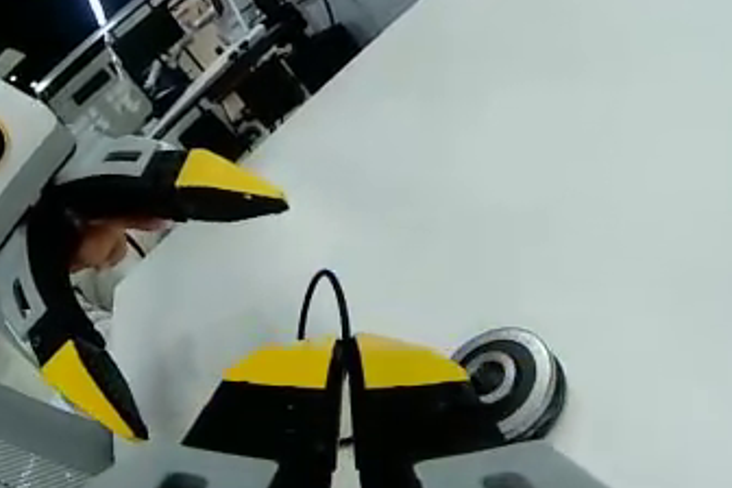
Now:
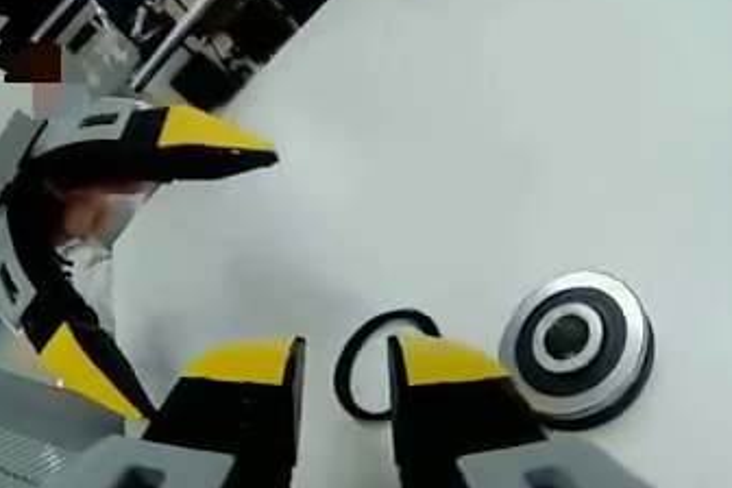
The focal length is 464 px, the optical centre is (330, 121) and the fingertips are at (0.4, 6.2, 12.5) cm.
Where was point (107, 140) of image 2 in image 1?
[129, 176]
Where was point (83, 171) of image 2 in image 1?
[103, 202]
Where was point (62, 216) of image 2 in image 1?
[78, 244]
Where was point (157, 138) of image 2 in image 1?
[176, 179]
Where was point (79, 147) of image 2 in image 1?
[102, 179]
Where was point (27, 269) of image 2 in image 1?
[40, 287]
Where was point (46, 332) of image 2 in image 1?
[51, 348]
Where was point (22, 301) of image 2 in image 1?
[32, 316]
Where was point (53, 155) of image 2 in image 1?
[76, 184]
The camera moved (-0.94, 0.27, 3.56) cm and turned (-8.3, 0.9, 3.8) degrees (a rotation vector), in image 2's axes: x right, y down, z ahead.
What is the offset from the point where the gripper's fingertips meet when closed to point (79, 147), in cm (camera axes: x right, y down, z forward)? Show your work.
In image 1: (102, 179)
Lens distortion: too large to triangulate
Estimated depth ~ 19.1 cm
Right of the camera ~ -11.5 cm
Down from the camera ~ 1.2 cm
From the fingertips = (right, down, depth) - fingertips = (-11.5, 1.2, 19.1) - (0.4, 6.2, 12.5) = (-11.9, -5.0, 6.6) cm
Would closing now pinch that exact spot? no
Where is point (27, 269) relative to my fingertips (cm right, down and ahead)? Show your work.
In image 1: (40, 287)
Lens distortion: too large to triangulate
Estimated depth ~ 15.9 cm
Right of the camera ~ -12.9 cm
Down from the camera ~ 6.3 cm
From the fingertips = (right, down, depth) - fingertips = (-12.9, 6.3, 15.9) - (0.4, 6.2, 12.5) = (-13.3, 0.1, 3.4) cm
Would closing now pinch that exact spot? no
